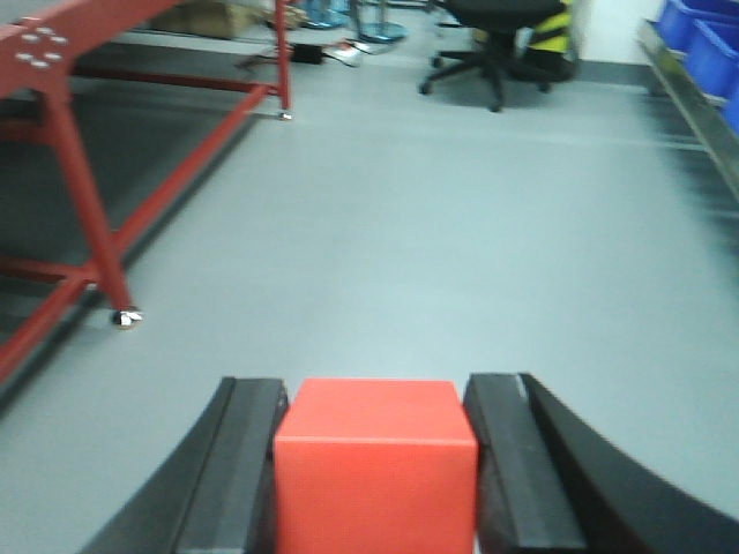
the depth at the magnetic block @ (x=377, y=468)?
Somewhere near 96 millimetres.
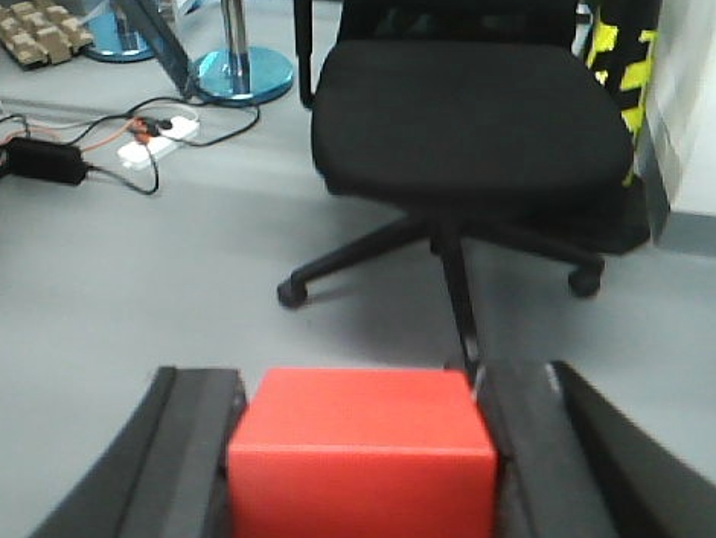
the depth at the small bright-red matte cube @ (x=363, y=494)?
Somewhere near 79 millimetres.
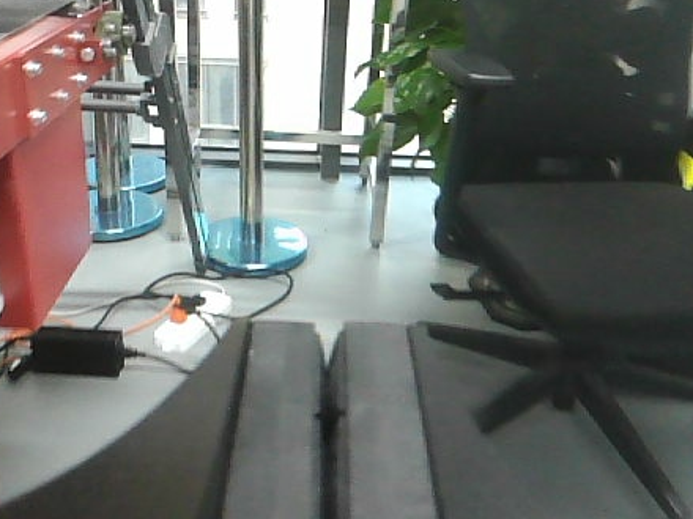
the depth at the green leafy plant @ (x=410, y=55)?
Somewhere near 1766 millimetres.
